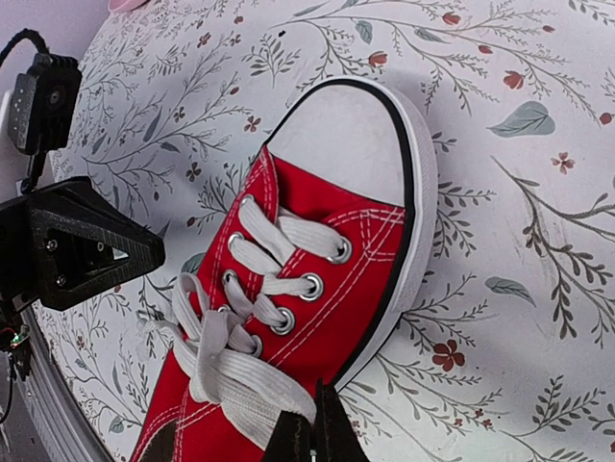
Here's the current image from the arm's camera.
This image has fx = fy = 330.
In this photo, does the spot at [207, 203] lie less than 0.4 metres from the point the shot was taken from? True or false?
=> True.
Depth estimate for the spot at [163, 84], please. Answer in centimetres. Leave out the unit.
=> 26.4
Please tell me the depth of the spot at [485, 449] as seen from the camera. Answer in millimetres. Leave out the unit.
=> 108
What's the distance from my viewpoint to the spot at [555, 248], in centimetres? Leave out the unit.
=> 11.3
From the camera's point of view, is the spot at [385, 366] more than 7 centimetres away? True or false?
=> True.
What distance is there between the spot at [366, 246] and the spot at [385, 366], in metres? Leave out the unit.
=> 0.064
